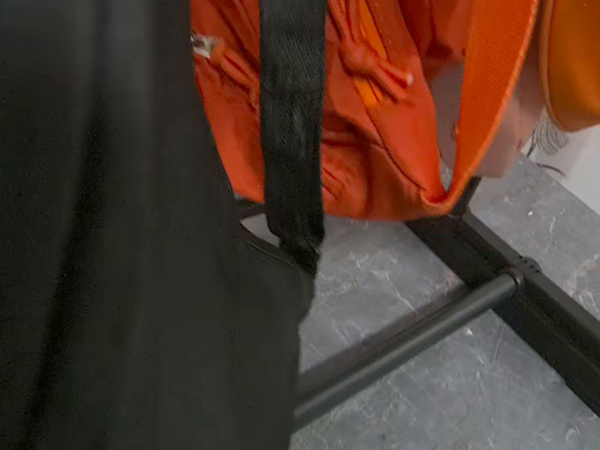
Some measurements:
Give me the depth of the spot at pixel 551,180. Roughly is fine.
Roughly 562 millimeters.
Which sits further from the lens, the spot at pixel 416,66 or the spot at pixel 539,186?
The spot at pixel 539,186.
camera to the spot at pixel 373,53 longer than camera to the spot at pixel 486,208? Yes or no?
No.
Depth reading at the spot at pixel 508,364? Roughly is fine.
Roughly 364 millimeters.
